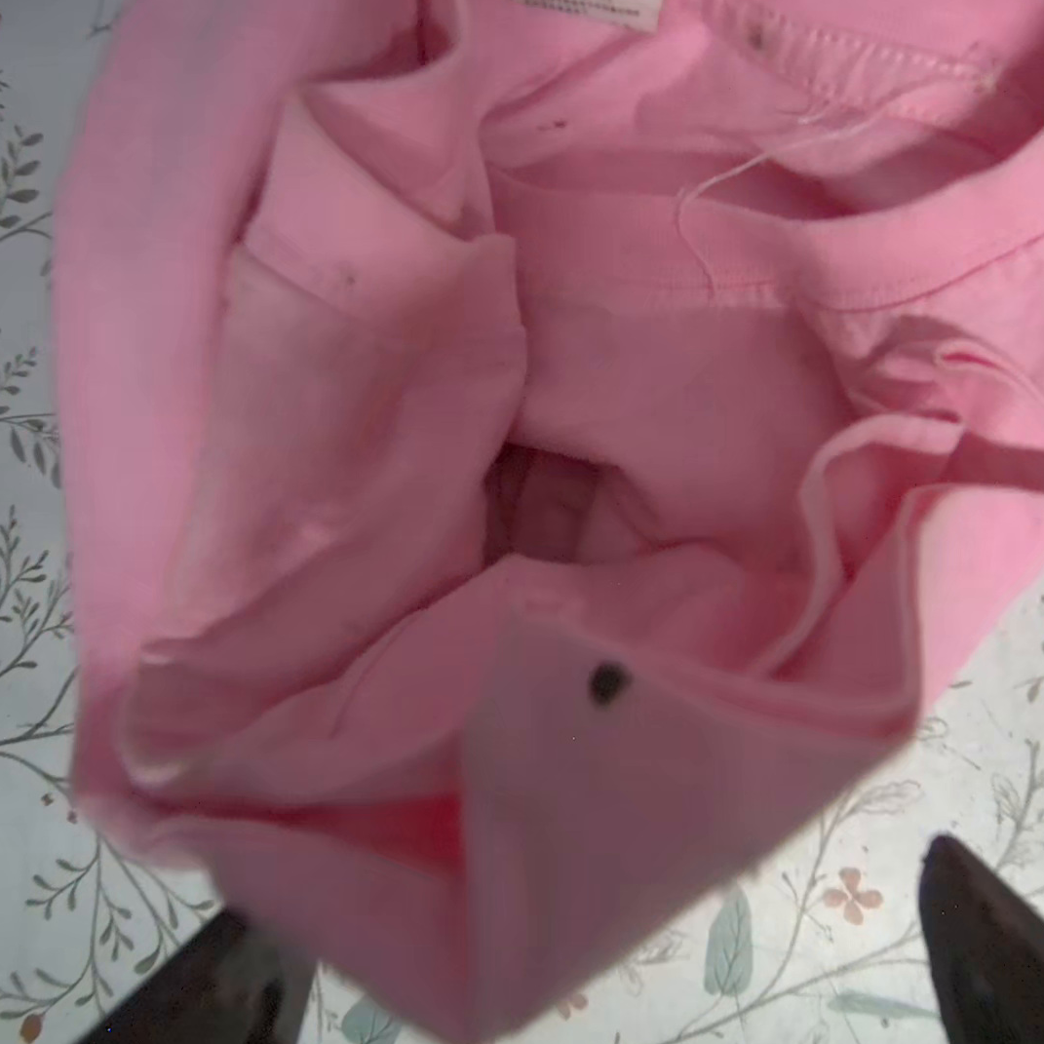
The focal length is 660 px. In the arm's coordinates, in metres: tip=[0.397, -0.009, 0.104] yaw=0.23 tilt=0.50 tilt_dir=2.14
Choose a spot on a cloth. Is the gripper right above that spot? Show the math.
Cloth: at (575, 425)
Spot straight below the gripper: (672, 700)
Gap right in the picture ≈ -0.021 m
Gap up in the picture ≈ 0.069 m
Picture right, in the arm's axes = (cos(yaw), sin(yaw)) = (cos(0.23), sin(0.23)) = (0.974, 0.228)
Picture up, in the arm's axes = (-sin(yaw), cos(yaw)) = (-0.228, 0.974)
Move = gap right × picture right + gap up × picture up = -0.021 × (0.974, 0.228) + 0.069 × (-0.228, 0.974) = (-0.036, 0.062) m
Goal = tip + move = (0.397, -0.009) + (-0.036, 0.062) = (0.361, 0.053) m
Distance to move = √((-0.036)² + 0.062²) = 0.072 m
Lined up (within 0.02 m)? 0.072 ≥ 0.02, so no
